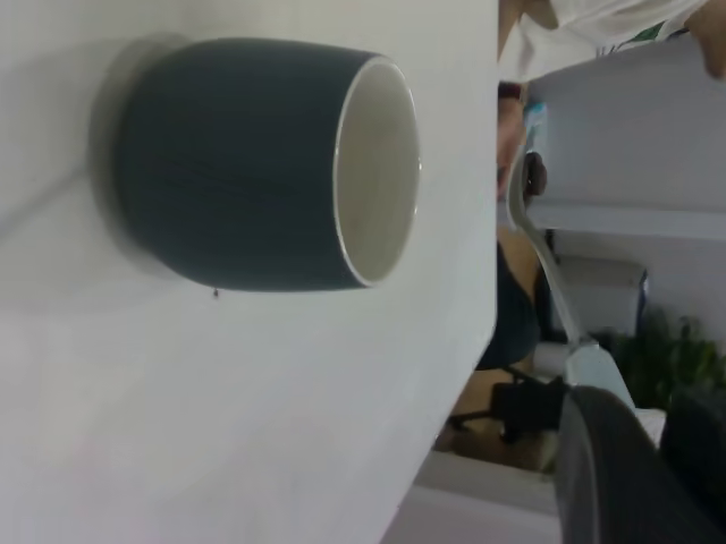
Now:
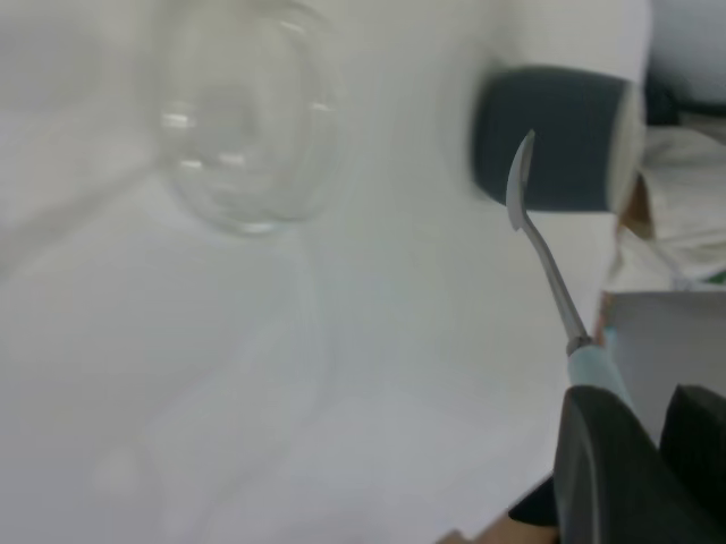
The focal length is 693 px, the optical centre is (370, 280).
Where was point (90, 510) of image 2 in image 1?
out of view
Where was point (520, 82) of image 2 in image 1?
[159, 91]
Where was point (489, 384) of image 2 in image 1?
[330, 408]
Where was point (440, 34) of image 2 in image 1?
out of view
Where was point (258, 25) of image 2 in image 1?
out of view
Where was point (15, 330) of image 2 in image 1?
out of view
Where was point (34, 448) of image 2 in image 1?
out of view
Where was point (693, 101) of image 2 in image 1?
out of view
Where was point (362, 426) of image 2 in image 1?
out of view
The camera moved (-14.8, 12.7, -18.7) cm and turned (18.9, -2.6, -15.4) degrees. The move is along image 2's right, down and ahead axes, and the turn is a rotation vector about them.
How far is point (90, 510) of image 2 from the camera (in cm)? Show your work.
Same point in image 1: out of view, so can't triangulate
Estimated depth ≈ 23.1 cm
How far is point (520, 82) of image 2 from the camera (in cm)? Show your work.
Same point in image 1: (159, 91)
Lens distortion: small
With the camera's turn undone = (159, 91) rotated by (-18.9, 2.6, 15.4) degrees = (226, 280)
Disparity in x = 226 - 520 = -294 px
Pixels from centre = 226 - 370 = -144 px
Depth = (focal length * move right - pixels from centre * move ahead) / disparity = (693 * (-14.8) - (-144) * (-18.7)) / (-294) = (-10256.4 - 2692.8) / (-294) = -12949.2 / (-294) = 44.0 cm
